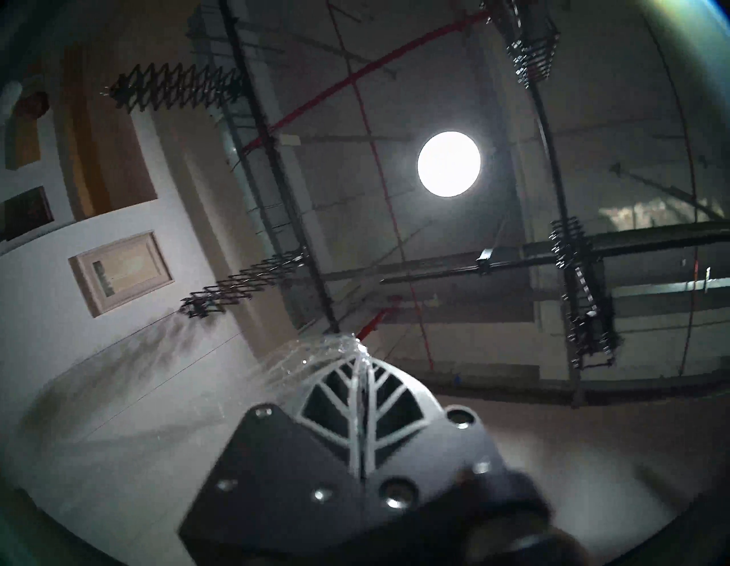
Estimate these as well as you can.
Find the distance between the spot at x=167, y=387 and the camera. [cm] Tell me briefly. From the lens, the spot at x=167, y=387 is about 186.7 centimetres away.
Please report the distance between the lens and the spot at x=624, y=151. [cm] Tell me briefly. In this image, the depth of the spot at x=624, y=151 is roughly 143.9 centimetres.
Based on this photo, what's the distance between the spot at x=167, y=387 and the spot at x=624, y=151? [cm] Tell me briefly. The spot at x=167, y=387 and the spot at x=624, y=151 sit about 357.2 centimetres from each other.
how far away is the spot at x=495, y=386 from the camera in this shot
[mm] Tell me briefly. Relative to the camera, the spot at x=495, y=386 sits at a depth of 2071 millimetres.
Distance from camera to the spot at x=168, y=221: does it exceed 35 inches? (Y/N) Y
